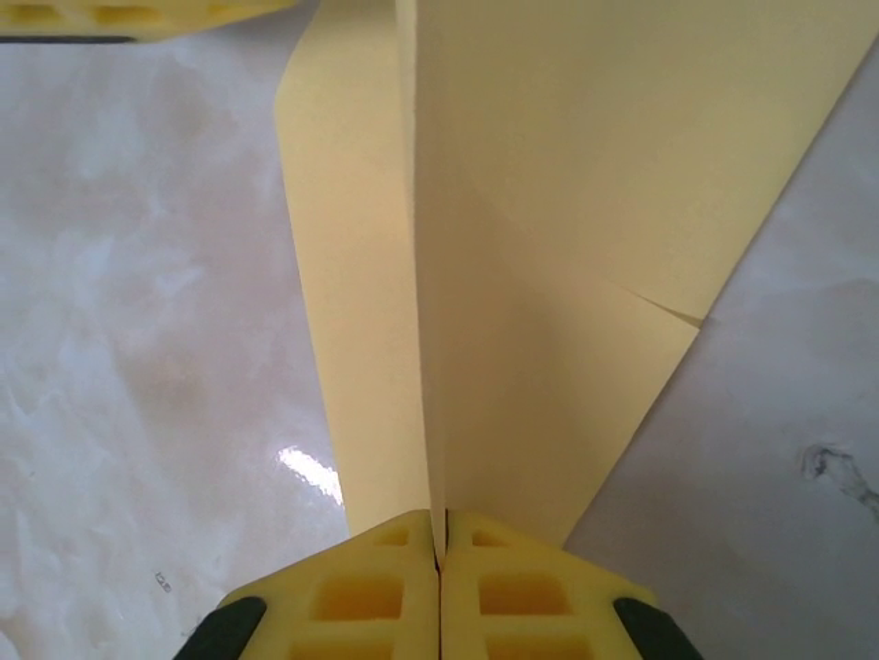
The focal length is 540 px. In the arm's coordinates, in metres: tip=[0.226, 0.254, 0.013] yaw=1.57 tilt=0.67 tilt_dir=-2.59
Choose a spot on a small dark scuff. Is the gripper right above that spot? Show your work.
Small dark scuff: at (828, 461)
Spot straight below the gripper: (450, 535)
Offset right in the image ≈ 0.059 m
Offset up in the image ≈ 0.015 m
Image right, in the arm's axes = (cos(yaw), sin(yaw)) = (cos(1.57), sin(1.57)) = (0.001, 1.000)
Image up, in the arm's axes = (-sin(yaw), cos(yaw)) = (-1.000, 0.001)
Move = offset right × image right + offset up × image up = 0.059 × (0.001, 1.000) + 0.015 × (-1.000, 0.001) = (-0.015, 0.059) m
Target = tip + move = (0.226, 0.254) + (-0.015, 0.059) = (0.211, 0.313) m
Distance to move = √((-0.015)² + 0.059²) = 0.061 m
Lined up (within 0.02 m)? 0.061 ≥ 0.02, so no
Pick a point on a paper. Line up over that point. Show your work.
Paper: at (609, 150)
Spot straight below the gripper: (450, 535)
Offset right in the image ≈ 0.030 m
Offset up in the image ≈ 0.065 m
Image right, in the arm's axes = (cos(yaw), sin(yaw)) = (cos(1.57), sin(1.57)) = (0.001, 1.000)
Image up, in the arm's axes = (-sin(yaw), cos(yaw)) = (-1.000, 0.001)
Move = offset right × image right + offset up × image up = 0.030 × (0.001, 1.000) + 0.065 × (-1.000, 0.001) = (-0.065, 0.030) m
Target = tip + move = (0.226, 0.254) + (-0.065, 0.030) = (0.161, 0.284) m
Distance to move = √((-0.065)² + 0.030²) = 0.072 m
Lined up already (within 0.02 m)? 0.072 ≥ 0.02, so no
